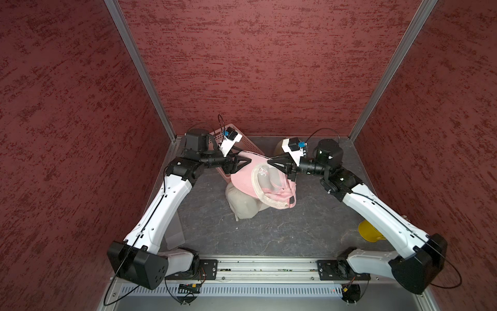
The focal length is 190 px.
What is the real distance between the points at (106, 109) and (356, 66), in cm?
110.0
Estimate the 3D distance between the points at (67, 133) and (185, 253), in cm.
51.8
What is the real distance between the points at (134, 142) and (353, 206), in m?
0.93
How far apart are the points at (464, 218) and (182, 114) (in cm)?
131.2
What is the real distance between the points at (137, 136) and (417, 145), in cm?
123.9
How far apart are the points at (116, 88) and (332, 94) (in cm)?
102.3
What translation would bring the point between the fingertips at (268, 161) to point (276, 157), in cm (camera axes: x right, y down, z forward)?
2.7, -1.2, -1.9
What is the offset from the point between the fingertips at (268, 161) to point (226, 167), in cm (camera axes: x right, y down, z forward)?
-13.8, 1.9, -3.4
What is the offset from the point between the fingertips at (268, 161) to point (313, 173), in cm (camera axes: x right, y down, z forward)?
13.9, 3.8, -5.6
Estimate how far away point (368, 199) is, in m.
0.48
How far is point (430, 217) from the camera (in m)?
0.73
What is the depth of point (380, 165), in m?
1.00
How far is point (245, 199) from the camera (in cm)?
84.5
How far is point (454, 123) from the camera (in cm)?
63.3
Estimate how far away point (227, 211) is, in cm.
90.9
